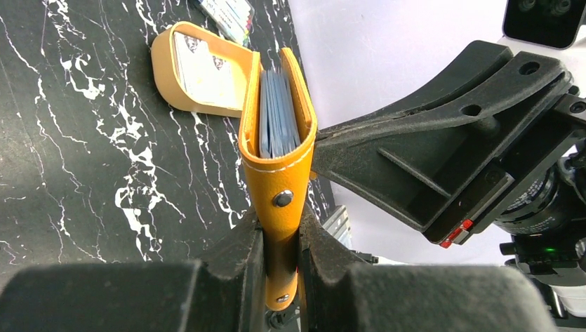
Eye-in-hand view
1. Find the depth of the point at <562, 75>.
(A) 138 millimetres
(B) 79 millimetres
A
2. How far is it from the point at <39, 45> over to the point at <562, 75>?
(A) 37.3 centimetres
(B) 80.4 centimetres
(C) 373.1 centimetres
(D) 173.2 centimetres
A
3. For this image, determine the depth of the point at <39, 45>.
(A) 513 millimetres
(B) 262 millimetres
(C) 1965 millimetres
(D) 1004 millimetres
B
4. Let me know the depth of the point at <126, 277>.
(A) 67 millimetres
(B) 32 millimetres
B
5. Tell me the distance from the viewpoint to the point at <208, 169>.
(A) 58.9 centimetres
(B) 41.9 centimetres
B
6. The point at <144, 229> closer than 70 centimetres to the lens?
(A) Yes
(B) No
A
